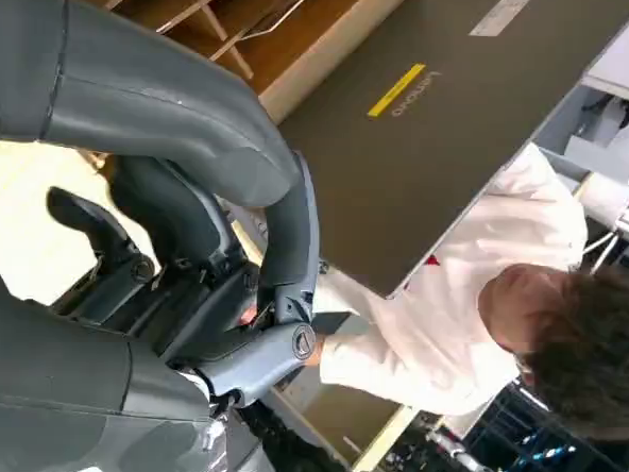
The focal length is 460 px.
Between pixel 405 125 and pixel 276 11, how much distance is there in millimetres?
177

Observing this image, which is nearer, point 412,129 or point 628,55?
point 412,129

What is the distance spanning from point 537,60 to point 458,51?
0.239 feet

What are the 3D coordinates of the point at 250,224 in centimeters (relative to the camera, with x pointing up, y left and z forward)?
(1.3, 7.6, 53.8)

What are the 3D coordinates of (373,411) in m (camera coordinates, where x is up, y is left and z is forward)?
(-0.934, -0.308, 2.455)

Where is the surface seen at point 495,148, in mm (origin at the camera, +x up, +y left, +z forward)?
(64, -132, 349)

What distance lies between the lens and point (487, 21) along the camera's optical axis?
44.1 cm

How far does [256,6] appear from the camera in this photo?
0.268 meters

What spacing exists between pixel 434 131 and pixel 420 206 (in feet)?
0.257

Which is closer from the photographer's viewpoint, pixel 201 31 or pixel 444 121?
pixel 201 31

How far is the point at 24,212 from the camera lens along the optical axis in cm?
34.8

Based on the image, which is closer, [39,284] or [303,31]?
[303,31]

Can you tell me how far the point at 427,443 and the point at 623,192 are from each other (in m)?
2.429

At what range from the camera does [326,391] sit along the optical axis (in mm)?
2616

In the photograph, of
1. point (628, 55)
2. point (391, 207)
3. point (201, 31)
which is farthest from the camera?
point (628, 55)

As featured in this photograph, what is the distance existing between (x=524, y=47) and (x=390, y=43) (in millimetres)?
141

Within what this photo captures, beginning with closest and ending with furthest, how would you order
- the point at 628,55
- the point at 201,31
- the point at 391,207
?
the point at 201,31
the point at 391,207
the point at 628,55

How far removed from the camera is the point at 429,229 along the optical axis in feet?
1.083

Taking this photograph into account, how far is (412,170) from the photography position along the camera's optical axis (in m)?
0.369

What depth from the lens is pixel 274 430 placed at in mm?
2032

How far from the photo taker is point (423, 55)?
0.453 meters

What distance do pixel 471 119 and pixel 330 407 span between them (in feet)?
7.869

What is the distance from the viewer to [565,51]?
37.6 centimetres
